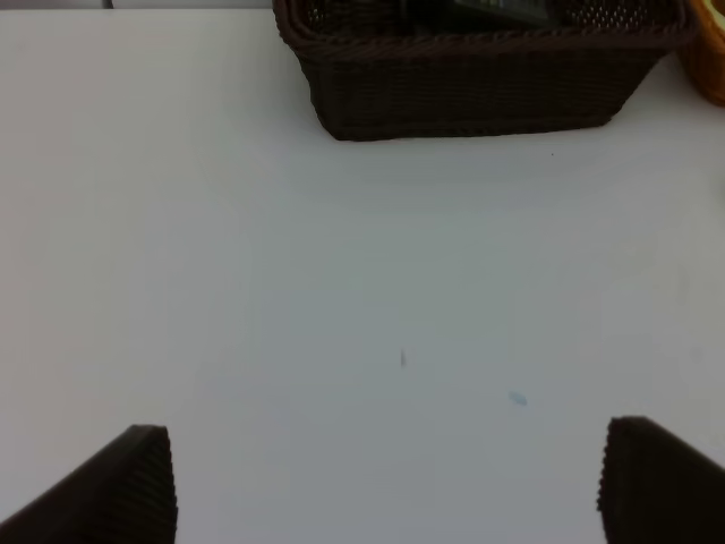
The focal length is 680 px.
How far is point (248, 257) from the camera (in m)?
0.464
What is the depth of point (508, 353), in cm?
43.5
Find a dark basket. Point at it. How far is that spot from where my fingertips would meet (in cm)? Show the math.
Where the fingertips would meet: pixel (387, 444), depth ≈ 12.4 cm
Dark basket: pixel (476, 81), depth ≈ 49.1 cm
Ahead = object depth - fingertip depth = 49.1 - 12.4 = 36.7 cm
Right of the fingertips ≈ 7.3 cm
Down from the fingertips ≈ -16.9 cm
Distance = sqrt(ahead^2 + right^2 + down^2) = sqrt(36.7^2 + 7.3^2 + (-16.9)^2) = 41.1 cm
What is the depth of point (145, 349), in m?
0.419
